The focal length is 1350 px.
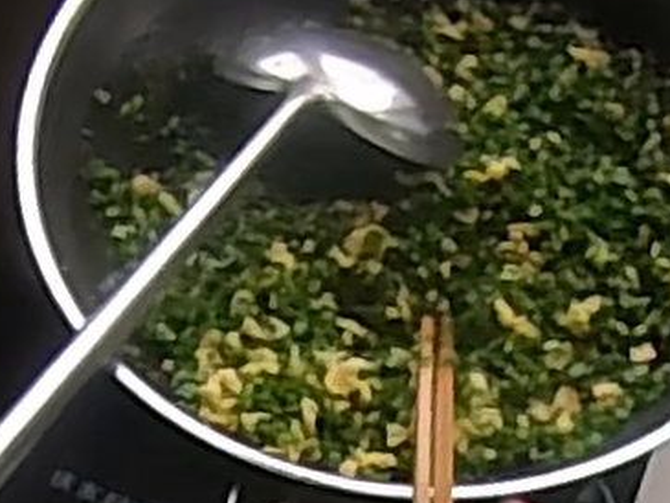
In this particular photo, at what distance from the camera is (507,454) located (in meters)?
0.581

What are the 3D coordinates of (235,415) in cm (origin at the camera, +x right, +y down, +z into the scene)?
(-4.3, 7.1, 57.8)

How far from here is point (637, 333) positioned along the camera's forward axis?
2.031ft

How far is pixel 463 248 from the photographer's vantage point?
2.108ft

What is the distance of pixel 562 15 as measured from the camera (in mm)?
705

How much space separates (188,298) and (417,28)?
202 mm

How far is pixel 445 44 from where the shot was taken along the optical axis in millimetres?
708

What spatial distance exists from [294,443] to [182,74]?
216 millimetres

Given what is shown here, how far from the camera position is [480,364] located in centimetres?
62.3

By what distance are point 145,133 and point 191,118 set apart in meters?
0.028

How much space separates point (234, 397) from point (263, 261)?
7.7cm

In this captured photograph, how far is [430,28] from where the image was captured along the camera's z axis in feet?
2.342

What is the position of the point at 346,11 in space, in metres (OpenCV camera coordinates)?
(0.005, -0.126, 0.722)

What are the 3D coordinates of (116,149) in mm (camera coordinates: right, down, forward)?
(-108, -50, 662)

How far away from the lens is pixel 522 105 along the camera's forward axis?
26.63 inches

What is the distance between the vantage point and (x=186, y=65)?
692mm
